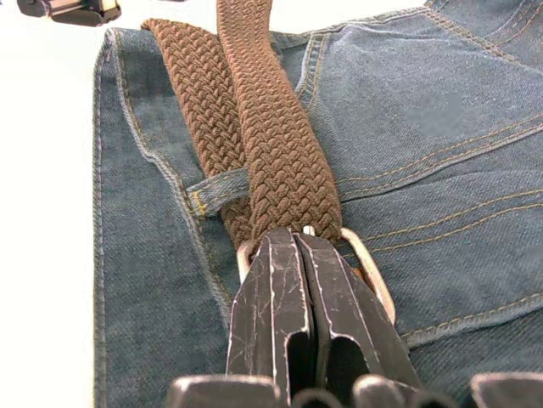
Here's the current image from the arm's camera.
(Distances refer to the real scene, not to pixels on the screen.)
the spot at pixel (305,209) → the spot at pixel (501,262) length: 66 mm.
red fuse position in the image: Not in view.
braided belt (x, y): (271,144)
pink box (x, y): No pink box in this image.
